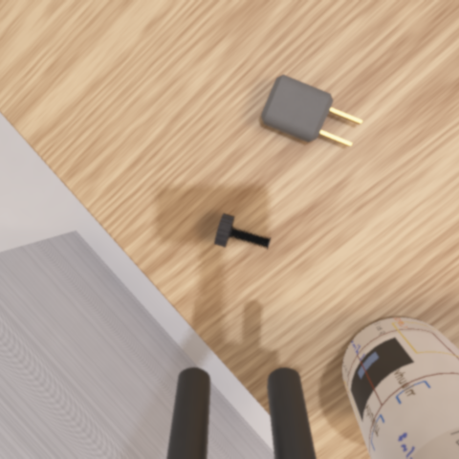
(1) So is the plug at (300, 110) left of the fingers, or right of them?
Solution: right
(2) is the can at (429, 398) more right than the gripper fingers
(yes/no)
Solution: Yes
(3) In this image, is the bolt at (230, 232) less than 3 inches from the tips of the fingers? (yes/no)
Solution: No
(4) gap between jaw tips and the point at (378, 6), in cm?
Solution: It measures 20.4 centimeters.
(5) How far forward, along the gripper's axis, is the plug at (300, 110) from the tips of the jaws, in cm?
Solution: About 11.9 centimeters, forward only.
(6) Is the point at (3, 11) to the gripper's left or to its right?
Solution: Going by the photo, left.
